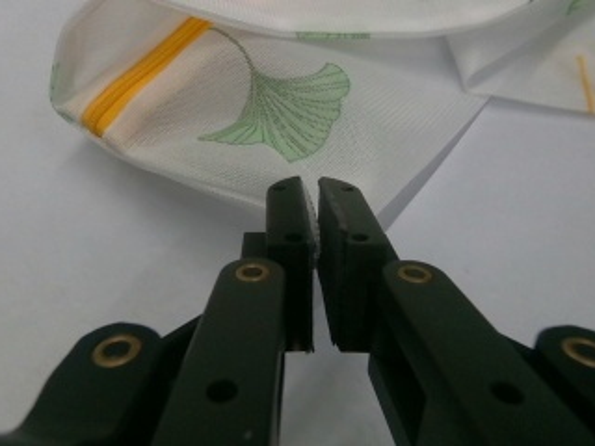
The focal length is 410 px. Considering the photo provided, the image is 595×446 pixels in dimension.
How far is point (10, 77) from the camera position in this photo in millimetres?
163

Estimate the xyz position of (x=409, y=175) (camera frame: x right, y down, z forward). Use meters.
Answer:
(0.038, -0.016, 0.137)

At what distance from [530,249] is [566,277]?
13mm

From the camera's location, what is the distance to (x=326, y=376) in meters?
0.120

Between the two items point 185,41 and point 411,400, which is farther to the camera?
point 185,41

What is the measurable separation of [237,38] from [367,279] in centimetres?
12.5

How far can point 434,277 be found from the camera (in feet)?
0.250

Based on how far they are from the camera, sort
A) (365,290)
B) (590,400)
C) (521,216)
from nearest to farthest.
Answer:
(590,400) → (365,290) → (521,216)

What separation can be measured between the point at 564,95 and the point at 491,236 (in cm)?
6.7

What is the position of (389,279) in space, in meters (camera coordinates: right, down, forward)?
(0.017, 0.011, 0.076)

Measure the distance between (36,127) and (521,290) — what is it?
0.604ft

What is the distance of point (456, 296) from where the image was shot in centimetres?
7.1

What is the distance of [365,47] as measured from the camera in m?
0.166

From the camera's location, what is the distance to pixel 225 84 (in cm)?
15.7

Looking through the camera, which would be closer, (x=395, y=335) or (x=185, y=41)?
(x=395, y=335)

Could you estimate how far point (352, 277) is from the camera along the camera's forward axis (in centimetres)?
8.4

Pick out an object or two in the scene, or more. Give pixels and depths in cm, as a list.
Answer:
- cloth (261,103): 15.3 cm

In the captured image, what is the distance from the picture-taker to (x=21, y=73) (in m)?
0.164
